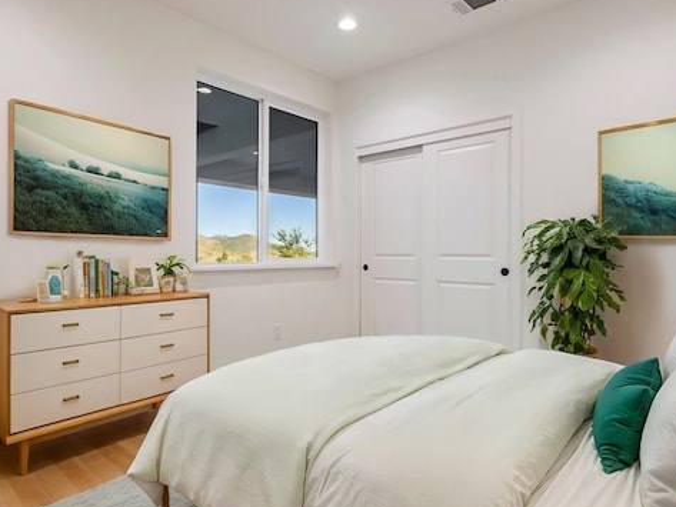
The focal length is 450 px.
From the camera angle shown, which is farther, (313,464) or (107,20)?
(107,20)

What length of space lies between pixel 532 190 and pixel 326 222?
6.50ft

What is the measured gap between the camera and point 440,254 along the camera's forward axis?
387cm

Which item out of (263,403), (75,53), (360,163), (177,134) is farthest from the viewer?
(360,163)

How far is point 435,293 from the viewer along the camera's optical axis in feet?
12.8

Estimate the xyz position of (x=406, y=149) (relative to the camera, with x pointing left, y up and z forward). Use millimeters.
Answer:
(-628, 957, 4128)

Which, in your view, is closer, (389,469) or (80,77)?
(389,469)

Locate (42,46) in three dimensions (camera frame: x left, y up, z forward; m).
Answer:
(1.72, 1.20, 2.58)

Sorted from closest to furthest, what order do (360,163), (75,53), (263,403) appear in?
(263,403)
(75,53)
(360,163)

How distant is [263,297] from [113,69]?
2.02 meters

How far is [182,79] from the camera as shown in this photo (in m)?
3.29

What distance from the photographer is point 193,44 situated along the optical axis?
132 inches

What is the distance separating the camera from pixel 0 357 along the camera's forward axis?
2103 millimetres

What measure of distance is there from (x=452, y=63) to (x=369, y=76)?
33.9 inches

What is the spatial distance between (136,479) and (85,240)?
167 centimetres

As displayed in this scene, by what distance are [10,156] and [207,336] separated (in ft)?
4.95

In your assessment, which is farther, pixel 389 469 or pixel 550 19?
pixel 550 19

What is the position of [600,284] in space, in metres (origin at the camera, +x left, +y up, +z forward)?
(-1.59, -0.19, 2.73)

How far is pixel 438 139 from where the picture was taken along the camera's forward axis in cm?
387

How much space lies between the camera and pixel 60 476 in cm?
211

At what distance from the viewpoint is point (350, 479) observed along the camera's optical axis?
3.58 feet

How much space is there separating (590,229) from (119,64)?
127 inches

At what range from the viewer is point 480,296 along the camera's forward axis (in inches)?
143
